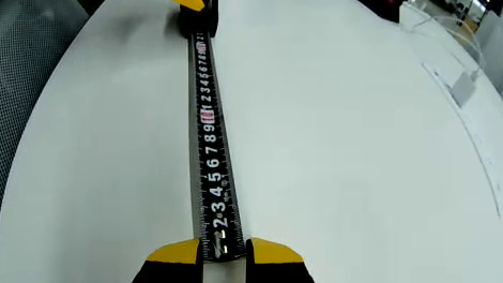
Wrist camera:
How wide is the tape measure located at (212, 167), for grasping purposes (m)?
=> The tape measure located at (212, 167): about 0.024 m.
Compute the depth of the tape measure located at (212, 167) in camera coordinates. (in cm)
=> Roughly 14.6 cm.
